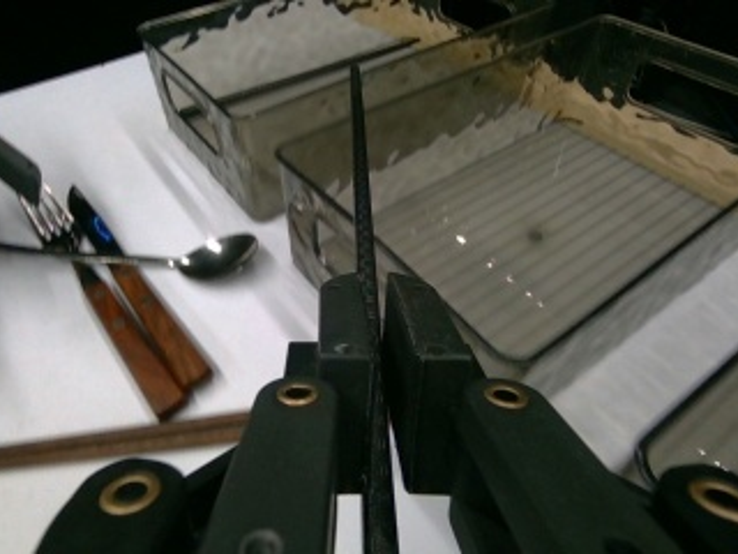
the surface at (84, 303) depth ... 27.0 centimetres
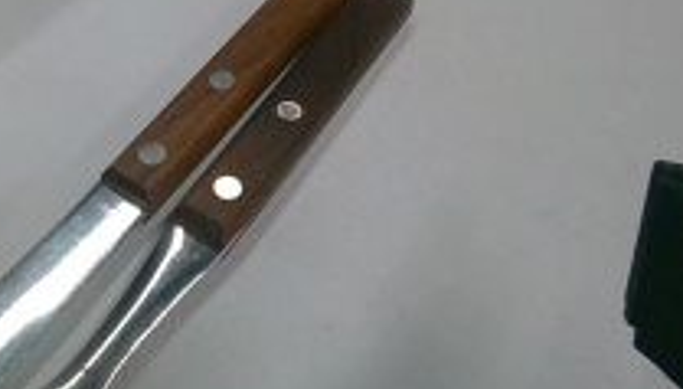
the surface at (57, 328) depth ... 12.7 centimetres
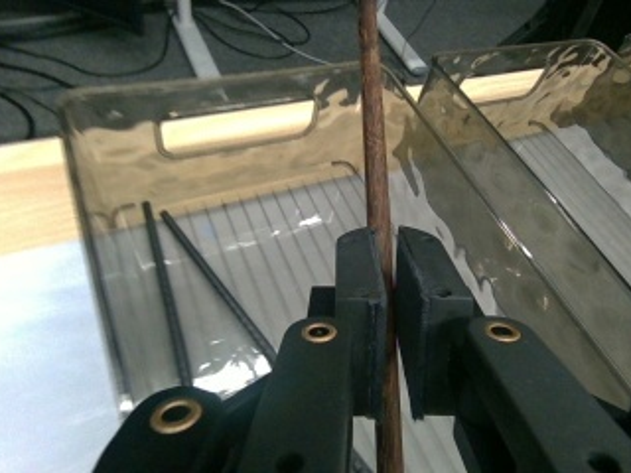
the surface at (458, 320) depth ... 7.5 centimetres
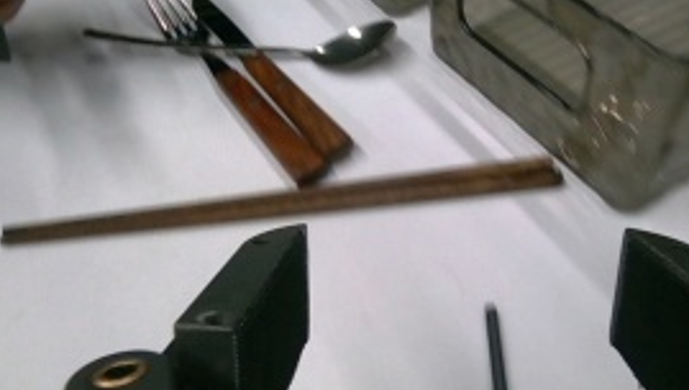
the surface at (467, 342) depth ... 19.5 centimetres
